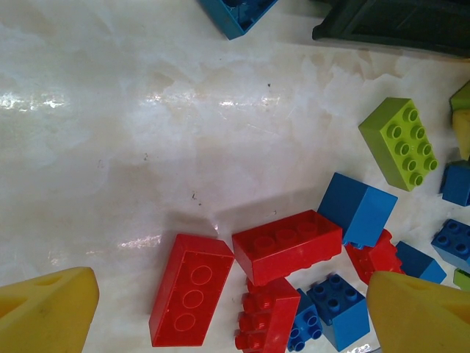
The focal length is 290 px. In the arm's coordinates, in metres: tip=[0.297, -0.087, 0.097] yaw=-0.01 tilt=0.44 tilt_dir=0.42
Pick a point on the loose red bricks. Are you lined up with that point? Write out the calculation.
Loose red bricks: pixel (273, 315)
Going straight down, the gripper lands at: (175, 200)
Offset right in the image ≈ 0.053 m
Offset up in the image ≈ -0.073 m
Image right, in the arm's axes = (cos(yaw), sin(yaw)) = (cos(-0.01), sin(-0.01)) = (1.000, -0.010)
Image up, in the arm's axes = (-sin(yaw), cos(yaw)) = (0.010, 1.000)
Move = offset right × image right + offset up × image up = 0.053 × (1.000, -0.010) + (-0.073) × (0.010, 1.000) = (0.052, -0.074) m
Target = tip + move = (0.297, -0.087) + (0.052, -0.074) = (0.349, -0.161) m
Distance to move = √(0.052² + (-0.074)²) = 0.090 m
Lined up (within 0.02 m)? 0.090 ≥ 0.02, so no
